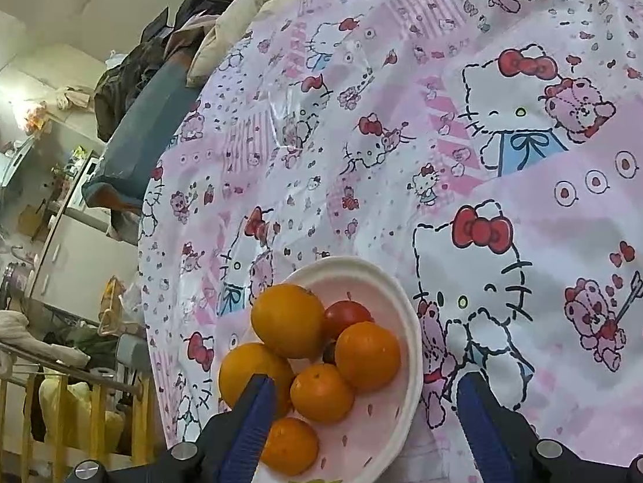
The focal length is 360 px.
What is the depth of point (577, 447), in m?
0.150
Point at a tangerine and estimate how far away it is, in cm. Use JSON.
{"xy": [320, 394], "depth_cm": 23.4}
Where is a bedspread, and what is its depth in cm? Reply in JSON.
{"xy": [576, 119], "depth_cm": 19.0}
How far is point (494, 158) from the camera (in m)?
0.229
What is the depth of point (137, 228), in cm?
78.7
